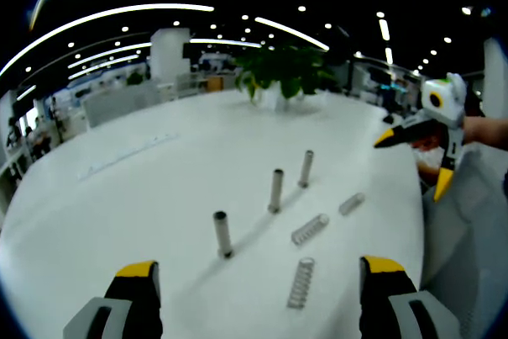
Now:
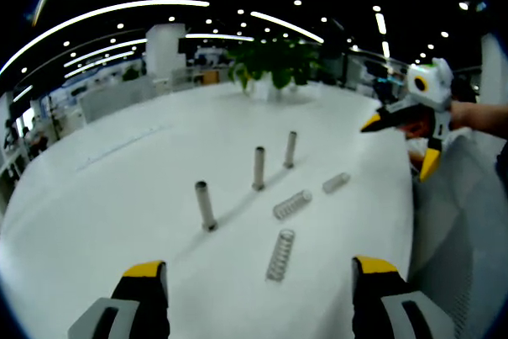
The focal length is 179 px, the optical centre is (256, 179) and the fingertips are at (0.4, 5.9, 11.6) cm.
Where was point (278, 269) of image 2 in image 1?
[298, 298]
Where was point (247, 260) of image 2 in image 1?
[266, 289]
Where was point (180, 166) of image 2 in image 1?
[189, 183]
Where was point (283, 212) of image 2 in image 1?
[301, 237]
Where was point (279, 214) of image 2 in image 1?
[297, 239]
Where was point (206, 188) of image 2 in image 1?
[225, 220]
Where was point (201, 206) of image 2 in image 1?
[219, 235]
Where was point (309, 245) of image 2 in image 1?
[328, 271]
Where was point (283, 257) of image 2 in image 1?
[303, 286]
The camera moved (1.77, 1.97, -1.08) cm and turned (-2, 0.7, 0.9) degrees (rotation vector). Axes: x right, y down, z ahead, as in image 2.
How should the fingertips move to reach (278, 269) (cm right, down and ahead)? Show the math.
Same point in image 1: (298, 298)
Lens distortion: too large to triangulate
Depth by eye: about 14.7 cm
Right of the camera: about 2.0 cm
Down from the camera: about 8.2 cm
Offset = (right, down, depth) - fingertips = (2.0, 8.2, 14.7) - (0.4, 5.9, 11.6) = (1.6, 2.3, 3.1) cm
Between the fingers? no
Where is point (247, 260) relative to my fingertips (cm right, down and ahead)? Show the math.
Same point in image 1: (266, 289)
Lens distortion: too large to triangulate
Depth by eye: about 15.5 cm
Right of the camera: about -0.9 cm
Down from the camera: about 7.6 cm
Offset = (right, down, depth) - fingertips = (-0.9, 7.6, 15.5) - (0.4, 5.9, 11.6) = (-1.3, 1.7, 3.9) cm
Between the fingers? no
